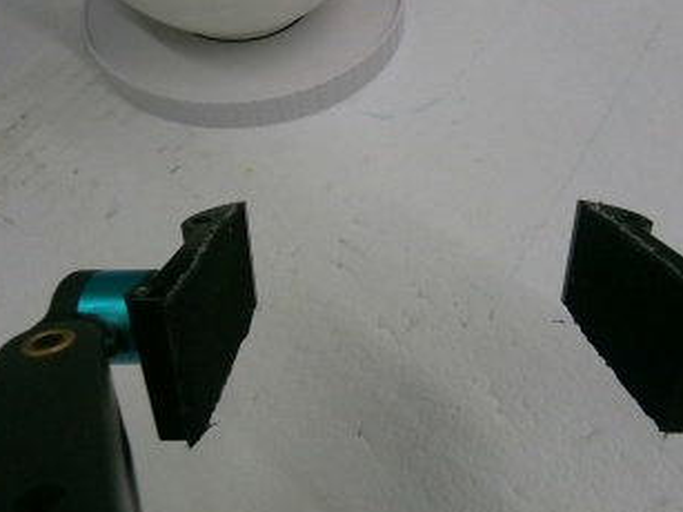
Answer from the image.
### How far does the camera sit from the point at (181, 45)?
Roughly 241 mm

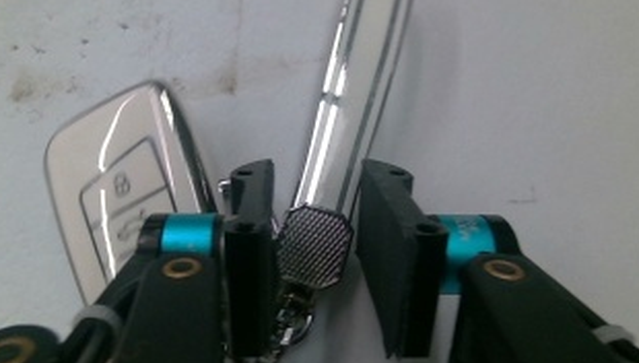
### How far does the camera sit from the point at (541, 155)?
Roughly 120 mm

